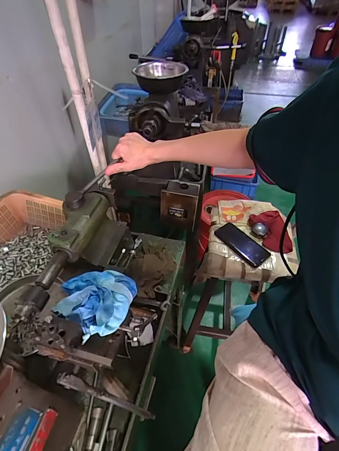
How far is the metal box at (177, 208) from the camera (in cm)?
95.9
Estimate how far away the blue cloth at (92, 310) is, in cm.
40.9
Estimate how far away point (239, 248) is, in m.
0.750
